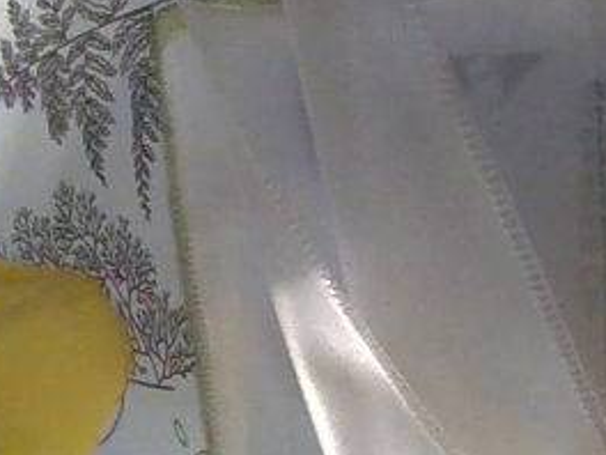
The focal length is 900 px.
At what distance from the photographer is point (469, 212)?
4.34 inches

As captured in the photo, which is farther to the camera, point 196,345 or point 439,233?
point 196,345

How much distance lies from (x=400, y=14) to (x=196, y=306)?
64 millimetres

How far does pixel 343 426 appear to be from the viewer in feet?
0.418

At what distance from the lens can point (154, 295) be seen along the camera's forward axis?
159mm

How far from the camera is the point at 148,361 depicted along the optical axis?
0.536 ft

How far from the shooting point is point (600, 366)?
4.02 inches

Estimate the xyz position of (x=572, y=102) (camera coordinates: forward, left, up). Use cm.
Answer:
(10.0, -3.0, 1.4)

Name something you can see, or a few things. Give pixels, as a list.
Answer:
- clear plastic sleeves (405, 233)

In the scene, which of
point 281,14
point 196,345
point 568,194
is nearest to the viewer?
point 568,194

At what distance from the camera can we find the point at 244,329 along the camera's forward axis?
0.144 meters

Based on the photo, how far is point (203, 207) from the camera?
146 mm

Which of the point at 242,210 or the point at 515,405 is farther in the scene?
the point at 242,210

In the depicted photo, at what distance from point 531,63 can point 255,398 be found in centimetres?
7.1

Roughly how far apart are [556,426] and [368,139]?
4.3 centimetres

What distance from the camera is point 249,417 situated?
147 millimetres

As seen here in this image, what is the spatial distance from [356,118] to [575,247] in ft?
0.111

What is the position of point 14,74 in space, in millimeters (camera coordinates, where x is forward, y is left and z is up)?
(177, 56, 30)
